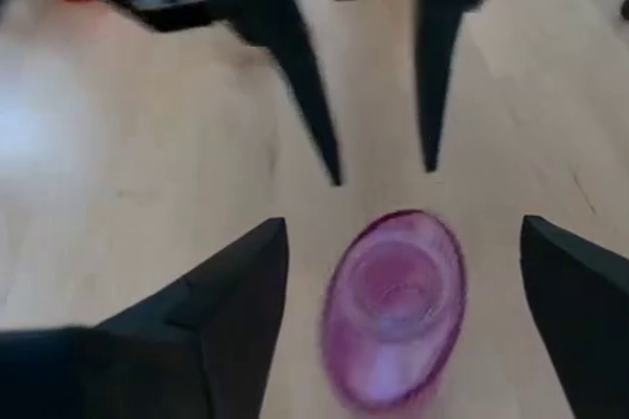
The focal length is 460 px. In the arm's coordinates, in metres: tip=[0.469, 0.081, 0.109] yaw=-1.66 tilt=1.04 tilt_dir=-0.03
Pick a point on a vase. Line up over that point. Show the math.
Vase: pixel (392, 299)
Spot straight below the gripper: (403, 318)
Offset right in the picture ≈ -0.003 m
Offset up in the picture ≈ 0.006 m
Picture right, in the arm's axes = (cos(yaw), sin(yaw)) = (cos(-1.66), sin(-1.66)) = (-0.089, -0.996)
Picture up, in the arm's axes = (-sin(yaw), cos(yaw)) = (0.996, -0.089)
Move = offset right × picture right + offset up × picture up = -0.003 × (-0.089, -0.996) + 0.006 × (0.996, -0.089) = (0.006, 0.002) m
Goal = tip + move = (0.469, 0.081) + (0.006, 0.002) = (0.475, 0.083) m
Distance to move = √(0.006² + 0.002²) = 0.006 m
Lined up already (within 0.02 m)? 0.006 < 0.02, so yes
